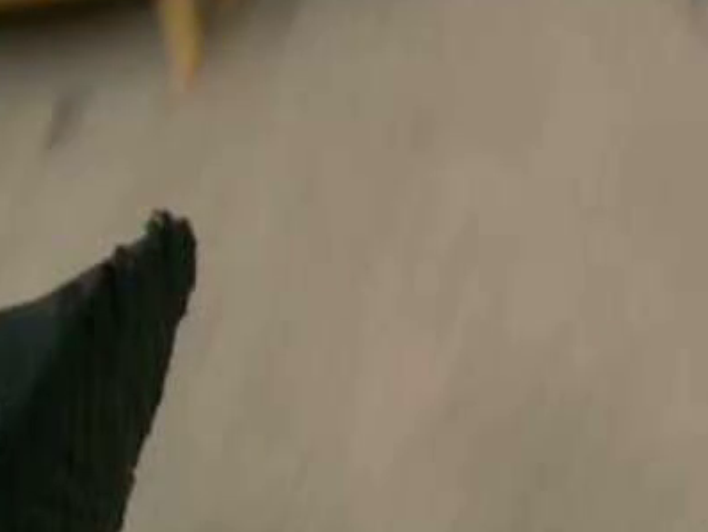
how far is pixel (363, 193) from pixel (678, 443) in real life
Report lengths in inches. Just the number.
17.6

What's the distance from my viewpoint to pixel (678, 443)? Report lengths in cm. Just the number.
63.8

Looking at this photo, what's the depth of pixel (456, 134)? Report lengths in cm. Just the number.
100.7

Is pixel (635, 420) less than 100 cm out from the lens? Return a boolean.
True

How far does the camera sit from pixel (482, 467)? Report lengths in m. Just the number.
0.683

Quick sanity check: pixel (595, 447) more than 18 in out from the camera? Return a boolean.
True

